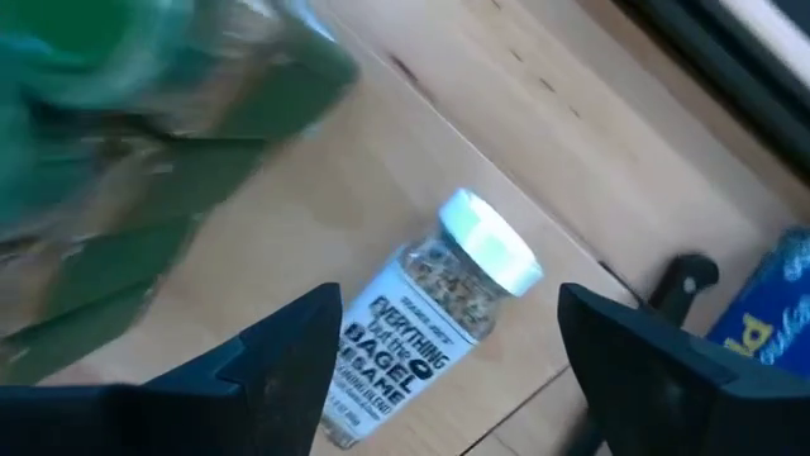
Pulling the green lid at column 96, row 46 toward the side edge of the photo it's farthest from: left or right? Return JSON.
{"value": "right"}
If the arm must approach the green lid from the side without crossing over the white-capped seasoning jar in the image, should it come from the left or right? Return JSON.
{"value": "left"}
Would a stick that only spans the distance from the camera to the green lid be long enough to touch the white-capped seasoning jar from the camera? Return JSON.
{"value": "no"}
